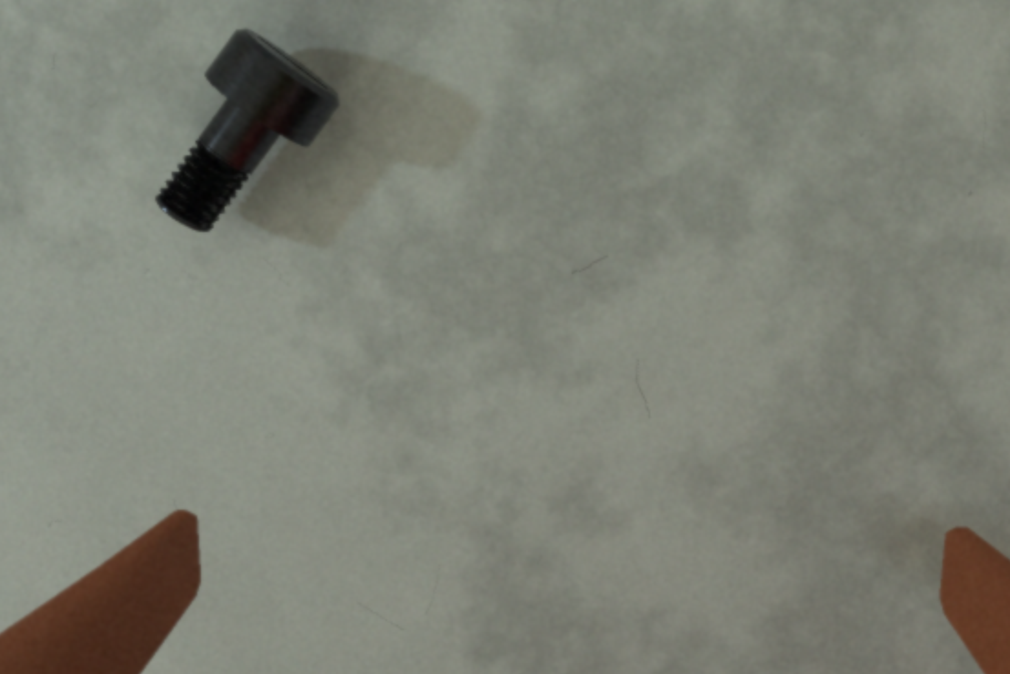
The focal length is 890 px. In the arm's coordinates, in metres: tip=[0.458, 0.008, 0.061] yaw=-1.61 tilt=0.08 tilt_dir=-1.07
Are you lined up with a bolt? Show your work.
Bolt: pixel (245, 125)
Going straight down, the gripper lands at: (544, 381)
Error right in the picture ≈ -0.055 m
Error up in the picture ≈ 0.053 m
Picture right, in the arm's axes = (cos(yaw), sin(yaw)) = (cos(-1.61), sin(-1.61)) = (-0.039, -0.999)
Picture up, in the arm's axes = (-sin(yaw), cos(yaw)) = (0.999, -0.039)
Move = error right × picture right + error up × picture up = -0.055 × (-0.039, -0.999) + 0.053 × (0.999, -0.039) = (0.055, 0.053) m
Target = tip + move = (0.458, 0.008) + (0.055, 0.053) = (0.513, 0.061) m
Distance to move = √(0.055² + 0.053²) = 0.076 m
Lined up (within 0.02 m)? 0.076 ≥ 0.02, so no
